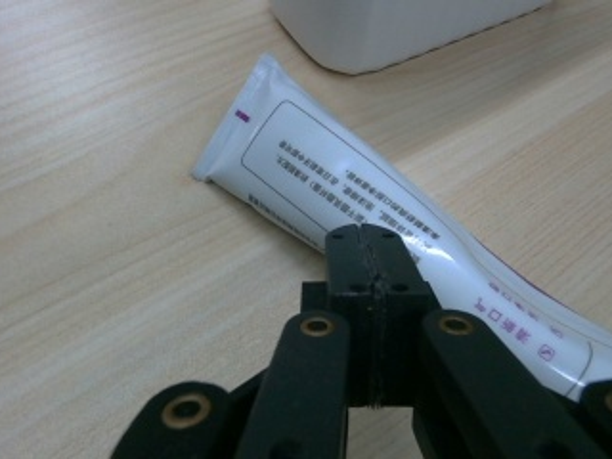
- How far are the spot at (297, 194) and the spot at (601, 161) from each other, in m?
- Best guess: 0.120 m.
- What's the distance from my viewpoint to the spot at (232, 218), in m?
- Close to 0.138 m.
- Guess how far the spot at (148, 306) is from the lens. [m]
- Somewhere near 0.124 m.
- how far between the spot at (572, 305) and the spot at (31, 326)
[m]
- It comes to 0.161 m.
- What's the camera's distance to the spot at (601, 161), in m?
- Approximately 0.153 m.
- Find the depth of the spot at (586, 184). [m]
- About 0.147 m from the camera.
